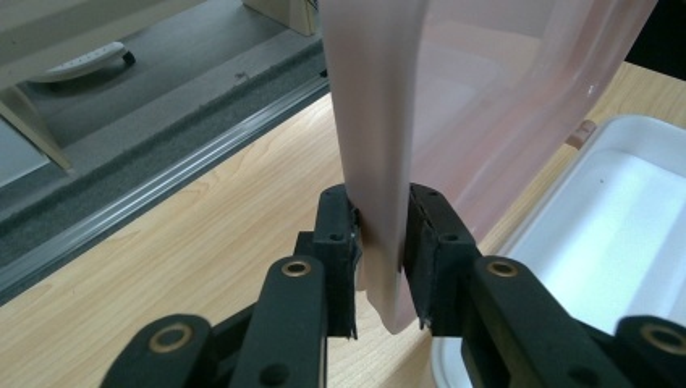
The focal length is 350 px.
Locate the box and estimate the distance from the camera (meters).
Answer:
(615,210), 0.330 meters

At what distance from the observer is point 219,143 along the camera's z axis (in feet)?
4.190

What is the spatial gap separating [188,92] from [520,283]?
1600mm

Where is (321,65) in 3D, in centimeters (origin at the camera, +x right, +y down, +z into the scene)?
(-9.6, -55.4, 150.8)

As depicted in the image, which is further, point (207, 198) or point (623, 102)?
point (623, 102)

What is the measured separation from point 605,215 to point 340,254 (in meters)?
0.353

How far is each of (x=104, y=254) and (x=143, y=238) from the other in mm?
38

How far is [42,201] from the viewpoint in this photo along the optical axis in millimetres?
1172

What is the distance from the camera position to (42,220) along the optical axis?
1.129 metres

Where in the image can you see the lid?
[486,97]

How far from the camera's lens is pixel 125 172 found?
48.29 inches

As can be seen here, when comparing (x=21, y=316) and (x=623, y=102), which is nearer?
(x=21, y=316)

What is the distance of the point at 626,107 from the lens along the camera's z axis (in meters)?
0.412

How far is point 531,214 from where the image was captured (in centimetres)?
33.1

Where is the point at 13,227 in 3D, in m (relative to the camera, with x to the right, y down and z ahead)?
(-1.057, 0.105, 1.118)

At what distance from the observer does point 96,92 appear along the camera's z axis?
4.896 ft

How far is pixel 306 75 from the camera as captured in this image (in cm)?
147.9

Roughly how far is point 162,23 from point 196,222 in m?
1.888

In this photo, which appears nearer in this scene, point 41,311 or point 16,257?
point 41,311
